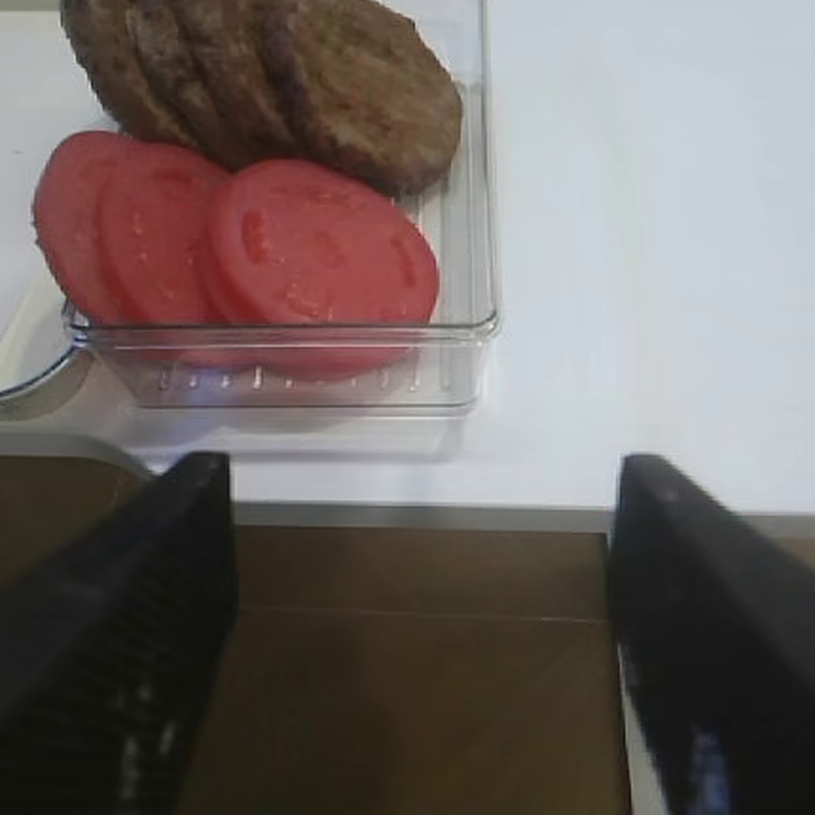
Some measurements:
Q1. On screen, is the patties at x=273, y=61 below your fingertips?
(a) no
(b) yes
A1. (a) no

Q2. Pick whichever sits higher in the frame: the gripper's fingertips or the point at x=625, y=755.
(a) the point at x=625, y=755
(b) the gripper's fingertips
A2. (b) the gripper's fingertips

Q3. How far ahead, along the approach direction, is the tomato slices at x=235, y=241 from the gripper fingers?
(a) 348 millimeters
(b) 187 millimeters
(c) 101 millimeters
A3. (b) 187 millimeters

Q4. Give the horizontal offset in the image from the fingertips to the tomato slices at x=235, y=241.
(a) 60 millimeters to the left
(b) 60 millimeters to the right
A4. (a) 60 millimeters to the left

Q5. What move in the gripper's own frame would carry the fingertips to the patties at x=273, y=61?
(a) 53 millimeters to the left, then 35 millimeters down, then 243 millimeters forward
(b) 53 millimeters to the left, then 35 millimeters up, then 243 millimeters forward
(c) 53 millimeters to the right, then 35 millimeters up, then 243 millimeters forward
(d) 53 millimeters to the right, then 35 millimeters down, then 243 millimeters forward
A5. (b) 53 millimeters to the left, then 35 millimeters up, then 243 millimeters forward

